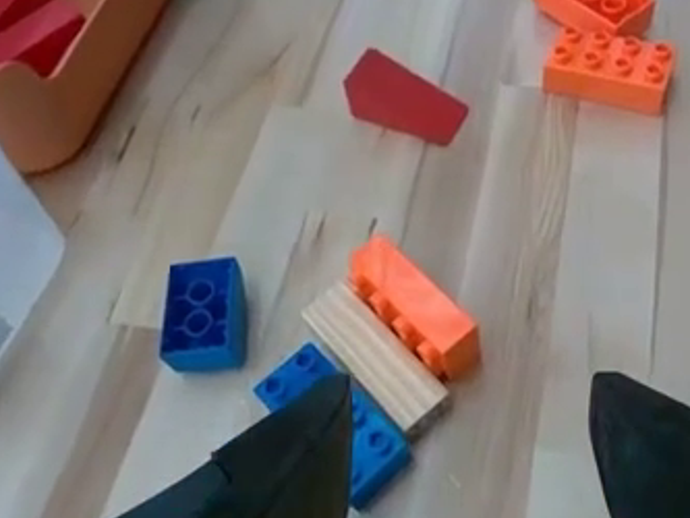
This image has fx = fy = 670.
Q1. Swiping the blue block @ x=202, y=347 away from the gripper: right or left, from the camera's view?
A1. Left.

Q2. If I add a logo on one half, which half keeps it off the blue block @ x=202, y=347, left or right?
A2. Right.

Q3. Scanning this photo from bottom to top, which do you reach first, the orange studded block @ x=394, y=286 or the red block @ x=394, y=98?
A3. The orange studded block.

